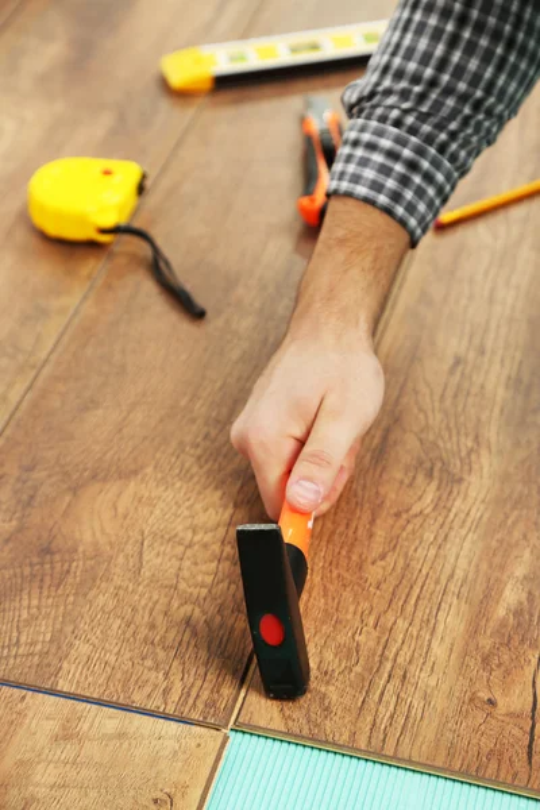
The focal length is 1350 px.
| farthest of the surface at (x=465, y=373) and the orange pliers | The orange pliers. |
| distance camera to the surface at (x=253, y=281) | 117.9 centimetres. |
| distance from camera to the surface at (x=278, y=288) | 116.9 centimetres. |
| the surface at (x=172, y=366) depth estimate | 111.3 centimetres. |
